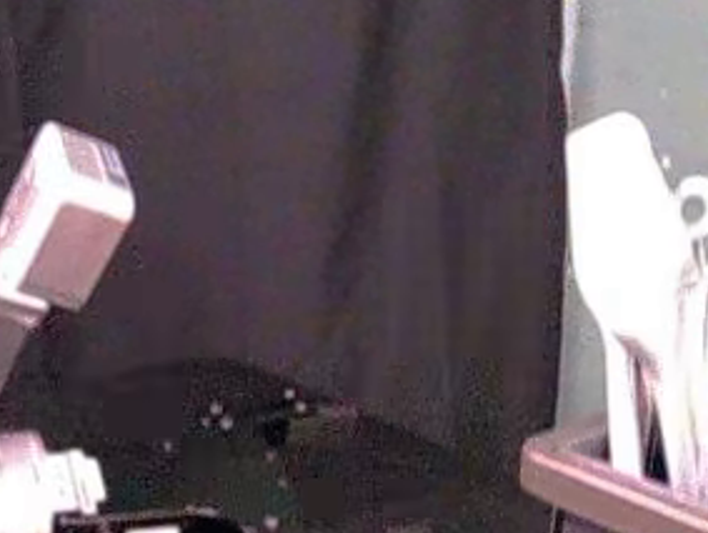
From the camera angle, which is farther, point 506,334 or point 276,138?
point 506,334

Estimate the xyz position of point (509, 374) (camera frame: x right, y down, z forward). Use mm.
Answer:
(148, 106, 980)

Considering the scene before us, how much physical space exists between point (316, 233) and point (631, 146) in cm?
61.0

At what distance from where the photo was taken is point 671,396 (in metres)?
0.301

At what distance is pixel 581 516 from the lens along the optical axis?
0.316 meters

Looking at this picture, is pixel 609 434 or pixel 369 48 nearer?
pixel 609 434

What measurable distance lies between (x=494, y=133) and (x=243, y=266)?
26.1cm

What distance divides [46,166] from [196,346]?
61.6cm

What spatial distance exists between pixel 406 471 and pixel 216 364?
27.7 cm

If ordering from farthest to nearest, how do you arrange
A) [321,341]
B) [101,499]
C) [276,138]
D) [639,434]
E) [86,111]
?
[321,341] > [276,138] > [86,111] > [101,499] > [639,434]

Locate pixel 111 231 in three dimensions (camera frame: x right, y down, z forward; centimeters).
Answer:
(-7.2, -1.0, 28.6)

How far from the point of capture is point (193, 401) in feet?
2.674

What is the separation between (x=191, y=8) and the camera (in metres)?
0.813

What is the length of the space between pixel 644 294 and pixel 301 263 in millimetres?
643

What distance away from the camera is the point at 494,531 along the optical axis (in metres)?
0.602

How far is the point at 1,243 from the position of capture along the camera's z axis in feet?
0.967

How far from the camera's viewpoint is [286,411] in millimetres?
444

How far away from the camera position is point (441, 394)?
1.003 metres

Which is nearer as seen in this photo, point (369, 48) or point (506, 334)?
point (369, 48)

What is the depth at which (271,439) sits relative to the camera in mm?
441

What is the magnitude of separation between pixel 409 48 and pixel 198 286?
28.4cm

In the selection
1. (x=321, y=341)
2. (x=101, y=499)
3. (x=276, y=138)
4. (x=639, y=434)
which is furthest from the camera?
(x=321, y=341)

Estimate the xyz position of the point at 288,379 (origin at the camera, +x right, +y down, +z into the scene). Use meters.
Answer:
(-0.063, 0.107, 0.932)
